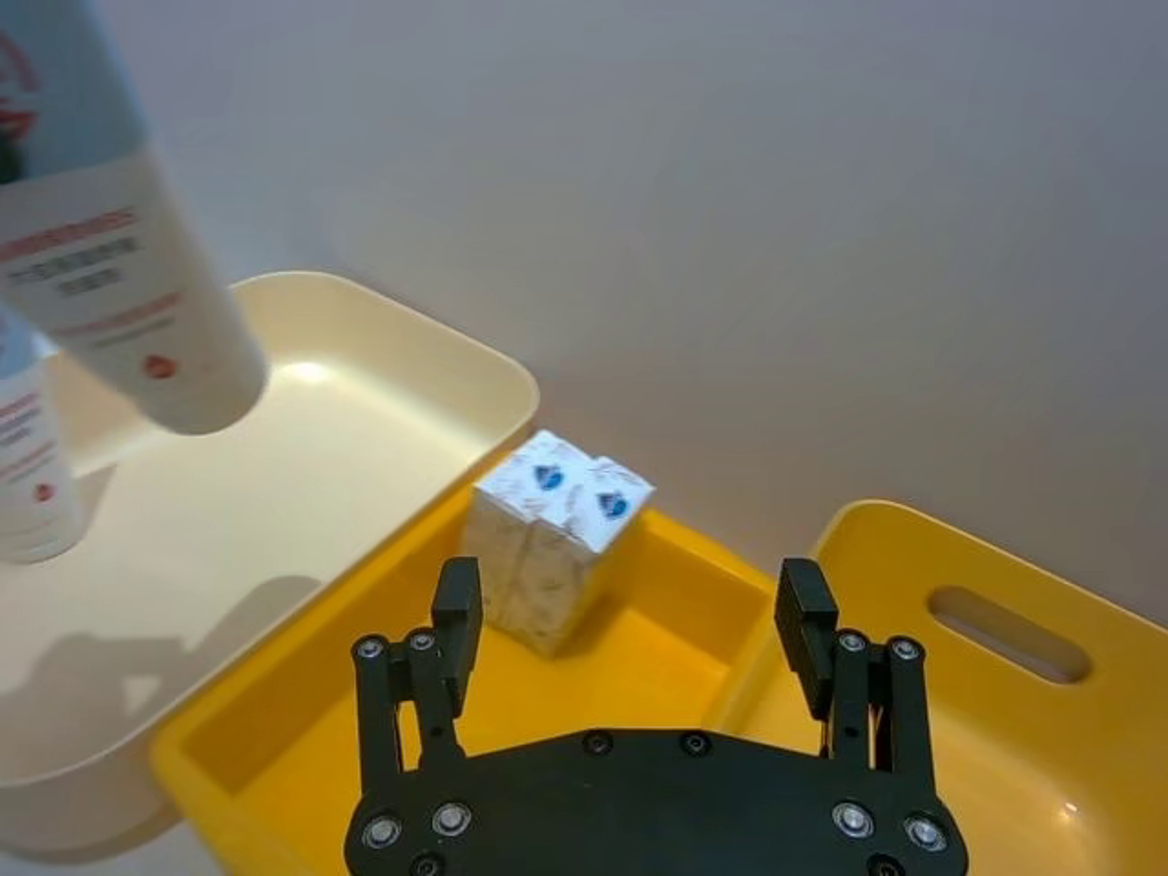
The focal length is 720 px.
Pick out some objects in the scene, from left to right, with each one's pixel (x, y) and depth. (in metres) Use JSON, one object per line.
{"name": "cream plastic bin", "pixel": [194, 550], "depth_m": 0.422}
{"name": "yellow plastic bin", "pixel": [1037, 776], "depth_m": 0.382}

